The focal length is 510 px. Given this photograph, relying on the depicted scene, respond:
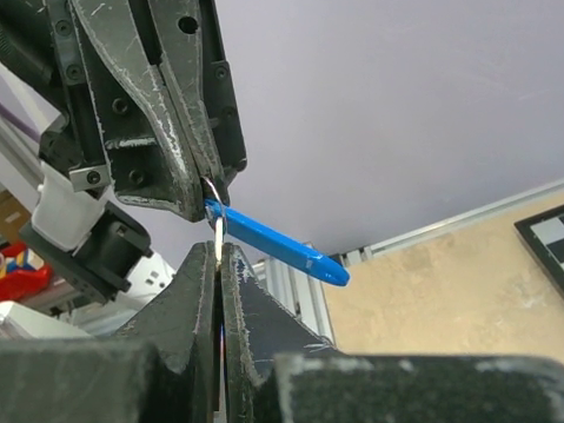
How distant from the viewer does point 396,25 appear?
0.666m

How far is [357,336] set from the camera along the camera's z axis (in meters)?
0.751

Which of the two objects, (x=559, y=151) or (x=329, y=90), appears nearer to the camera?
(x=329, y=90)

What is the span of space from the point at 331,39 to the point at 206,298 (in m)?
0.624

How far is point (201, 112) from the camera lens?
0.165 m

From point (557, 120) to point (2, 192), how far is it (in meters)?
1.053

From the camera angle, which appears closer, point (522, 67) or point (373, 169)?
point (522, 67)

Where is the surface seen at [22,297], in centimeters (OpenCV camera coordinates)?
(-62.1, 20.7, 116.8)

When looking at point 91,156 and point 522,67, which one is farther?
point 522,67

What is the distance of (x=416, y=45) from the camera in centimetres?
68.6

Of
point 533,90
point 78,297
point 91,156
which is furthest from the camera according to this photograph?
point 78,297

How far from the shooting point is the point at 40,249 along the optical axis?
0.516 meters

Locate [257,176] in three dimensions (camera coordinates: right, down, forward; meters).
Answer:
(-0.041, -0.056, 0.800)

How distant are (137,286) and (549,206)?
23.68 inches

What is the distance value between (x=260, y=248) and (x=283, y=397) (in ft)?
0.383

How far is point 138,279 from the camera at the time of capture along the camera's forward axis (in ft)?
1.820

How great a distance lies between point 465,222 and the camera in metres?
0.841

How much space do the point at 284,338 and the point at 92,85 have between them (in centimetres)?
15.7

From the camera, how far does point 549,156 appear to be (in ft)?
2.674

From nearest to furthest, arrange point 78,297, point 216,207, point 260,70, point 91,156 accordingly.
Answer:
1. point 216,207
2. point 91,156
3. point 260,70
4. point 78,297

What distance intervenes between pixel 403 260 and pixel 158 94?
691mm

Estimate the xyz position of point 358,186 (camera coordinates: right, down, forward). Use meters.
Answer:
(0.118, -0.040, 0.826)

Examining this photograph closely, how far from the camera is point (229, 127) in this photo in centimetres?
22.5
